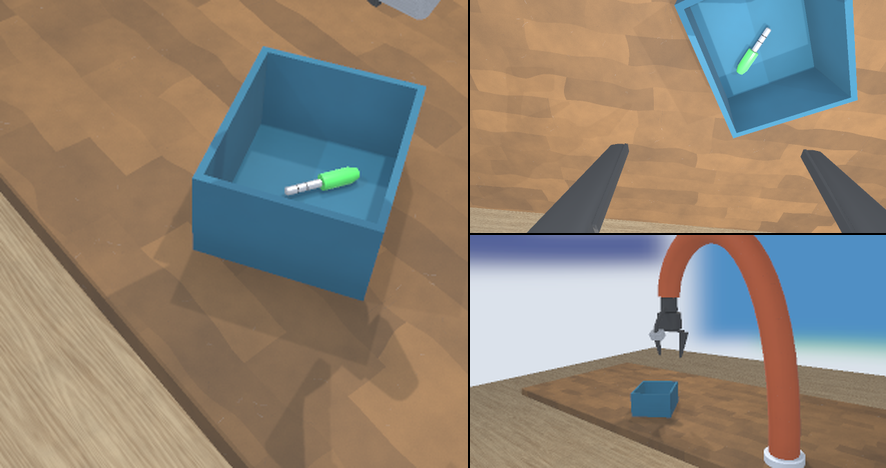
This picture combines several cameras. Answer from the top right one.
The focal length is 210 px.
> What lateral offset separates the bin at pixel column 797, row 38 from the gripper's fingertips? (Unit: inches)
That's 4.4 inches right.
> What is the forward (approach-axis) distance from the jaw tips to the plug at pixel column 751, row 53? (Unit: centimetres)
About 17.1 centimetres, forward only.
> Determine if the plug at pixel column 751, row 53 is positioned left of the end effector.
nope
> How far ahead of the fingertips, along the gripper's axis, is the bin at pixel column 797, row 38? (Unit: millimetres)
The bin at pixel column 797, row 38: 184 millimetres.
